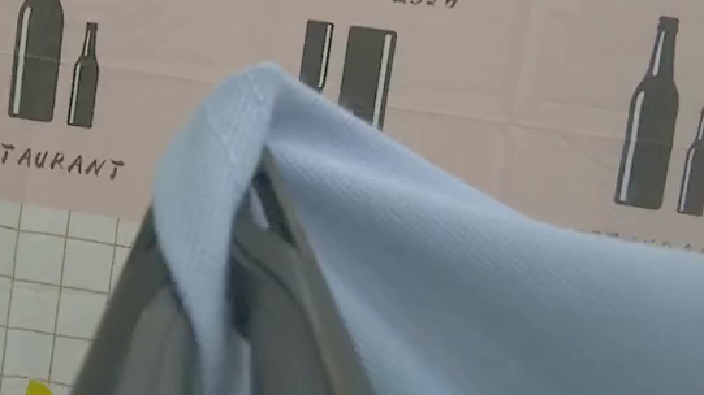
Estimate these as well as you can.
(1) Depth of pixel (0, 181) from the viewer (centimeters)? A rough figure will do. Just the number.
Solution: 57
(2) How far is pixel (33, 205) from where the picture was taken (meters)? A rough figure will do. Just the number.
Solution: 0.58
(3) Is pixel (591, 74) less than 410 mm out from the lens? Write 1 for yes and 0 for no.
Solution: 0
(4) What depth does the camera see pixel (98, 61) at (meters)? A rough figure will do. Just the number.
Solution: 0.57
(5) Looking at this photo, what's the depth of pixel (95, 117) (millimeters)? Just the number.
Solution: 579
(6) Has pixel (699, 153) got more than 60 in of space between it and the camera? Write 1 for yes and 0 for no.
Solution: 0
